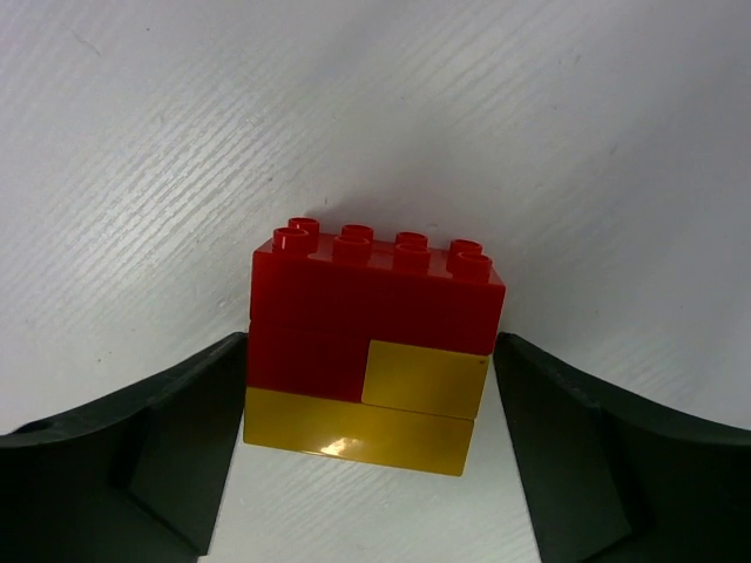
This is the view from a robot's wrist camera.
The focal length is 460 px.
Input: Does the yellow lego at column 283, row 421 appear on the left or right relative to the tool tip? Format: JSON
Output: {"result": "left"}
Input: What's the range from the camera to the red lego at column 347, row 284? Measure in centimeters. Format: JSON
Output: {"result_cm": 12}
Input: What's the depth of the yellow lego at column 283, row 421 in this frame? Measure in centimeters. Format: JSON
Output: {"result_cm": 13}
